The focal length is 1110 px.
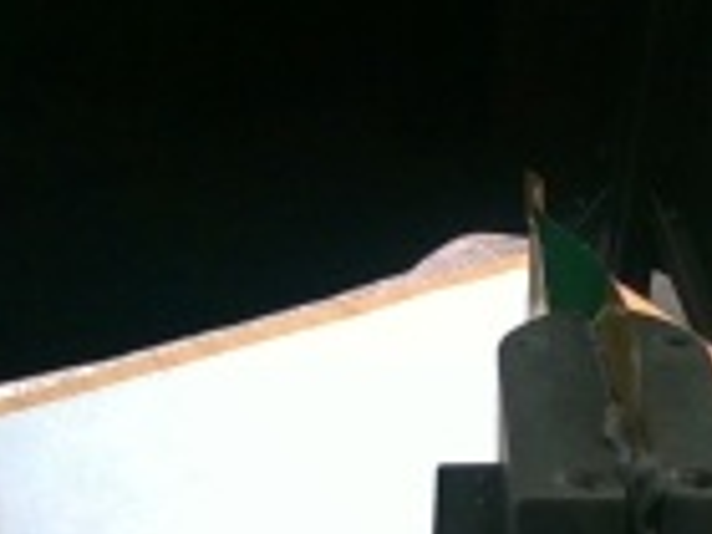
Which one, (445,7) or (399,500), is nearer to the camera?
(399,500)

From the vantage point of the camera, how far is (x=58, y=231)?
4.389 feet

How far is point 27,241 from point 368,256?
1.537 feet

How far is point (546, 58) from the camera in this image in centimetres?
155.5

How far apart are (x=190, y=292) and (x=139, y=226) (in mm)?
122

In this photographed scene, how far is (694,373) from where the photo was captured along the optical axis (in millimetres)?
96

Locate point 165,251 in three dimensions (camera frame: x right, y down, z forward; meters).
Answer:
(-0.230, -0.016, 1.422)

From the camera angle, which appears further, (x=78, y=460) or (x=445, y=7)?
(x=445, y=7)

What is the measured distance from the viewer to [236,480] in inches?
19.97

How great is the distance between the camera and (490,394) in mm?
561

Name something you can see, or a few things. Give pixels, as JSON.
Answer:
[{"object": "packet", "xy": [577, 272]}]

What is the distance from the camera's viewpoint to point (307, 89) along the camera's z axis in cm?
142.2

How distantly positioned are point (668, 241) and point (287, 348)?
1.104 metres

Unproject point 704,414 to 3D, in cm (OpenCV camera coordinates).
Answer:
(2.8, 1.2, 8.7)

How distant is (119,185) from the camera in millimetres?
1354

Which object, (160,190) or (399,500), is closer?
(399,500)

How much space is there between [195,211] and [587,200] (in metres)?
0.602

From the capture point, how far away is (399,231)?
1.592m
